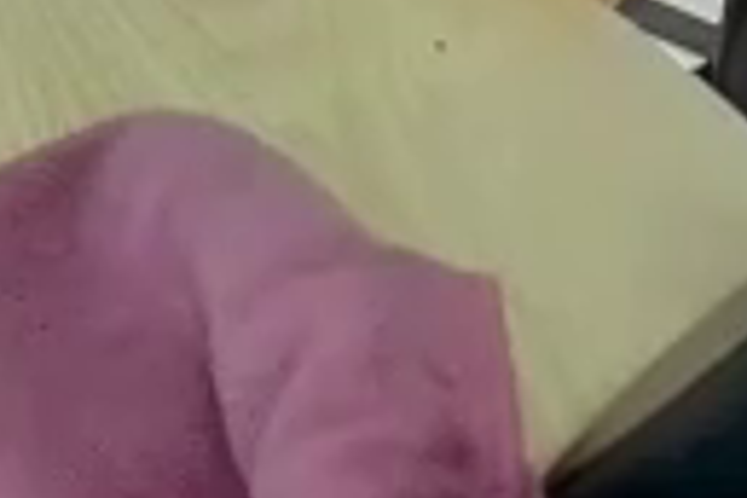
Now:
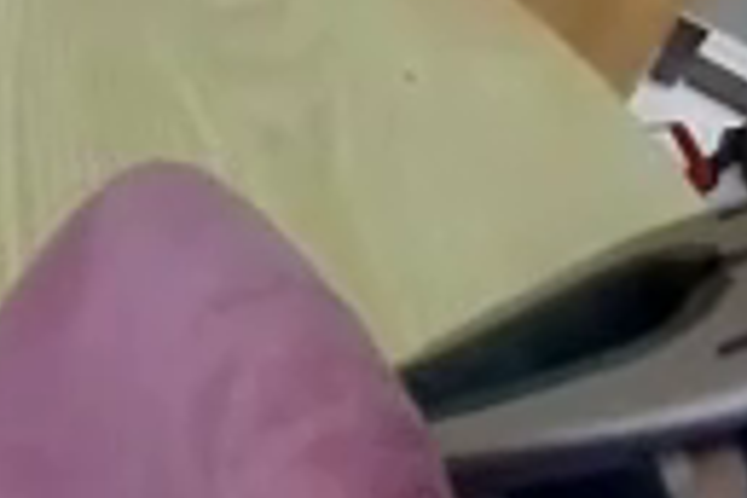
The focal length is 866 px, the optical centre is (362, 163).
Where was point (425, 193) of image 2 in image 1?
[495, 183]
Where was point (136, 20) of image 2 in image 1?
[90, 6]
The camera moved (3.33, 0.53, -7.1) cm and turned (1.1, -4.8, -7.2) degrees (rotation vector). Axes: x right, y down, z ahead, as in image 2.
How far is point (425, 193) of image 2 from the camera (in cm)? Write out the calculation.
In image 1: (495, 183)
Lens distortion: small
Corrected for the turn = (495, 183) rotated by (-1.1, 4.8, 7.2) degrees = (566, 221)
Disparity in x = 566 - 425 = 141 px
Pixels from centre = 566 - 362 = 204 px
Depth = (focal length × move right - pixels from centre × move ahead) / disparity = (866 × 3.33 - 204 × (-7.1)) / 141 = (2883.78 - (-1448.4)) / 141 = 4332.18 / 141 = 30.7 cm
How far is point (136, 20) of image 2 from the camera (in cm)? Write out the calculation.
In image 1: (90, 6)
Lens distortion: too large to triangulate
Depth by eye ≈ 31.9 cm
